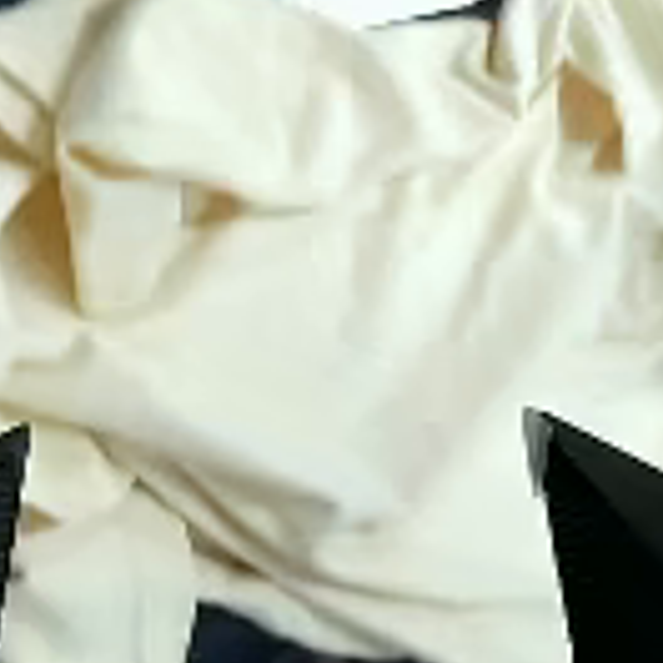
the depth at point 364,635?
=> About 18.0 inches.
How far off is point 399,635 from whoever took this picture?
=> About 18.4 inches.
How far are point 534,399 and point 67,479 from each other?
=> About 9.4 inches.
